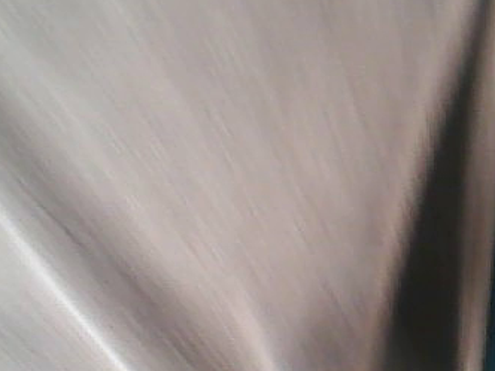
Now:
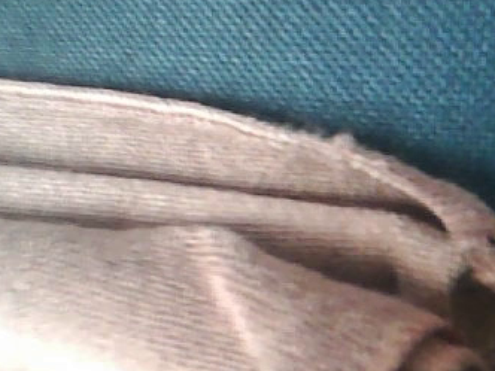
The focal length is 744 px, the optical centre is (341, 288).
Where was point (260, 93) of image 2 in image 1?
out of view
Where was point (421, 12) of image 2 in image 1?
out of view
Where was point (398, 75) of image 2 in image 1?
out of view
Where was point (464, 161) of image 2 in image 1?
out of view
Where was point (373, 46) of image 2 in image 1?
out of view
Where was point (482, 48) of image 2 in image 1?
out of view
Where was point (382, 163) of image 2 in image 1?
out of view
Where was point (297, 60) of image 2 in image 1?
out of view
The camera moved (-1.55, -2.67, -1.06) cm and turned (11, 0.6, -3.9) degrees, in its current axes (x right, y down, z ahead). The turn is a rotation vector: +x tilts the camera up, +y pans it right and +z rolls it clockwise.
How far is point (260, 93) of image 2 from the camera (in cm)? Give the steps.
In image 1: out of view, so can't triangulate
Estimated depth ≈ 14.5 cm
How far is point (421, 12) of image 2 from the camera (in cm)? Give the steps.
In image 1: out of view, so can't triangulate
Estimated depth ≈ 12.8 cm
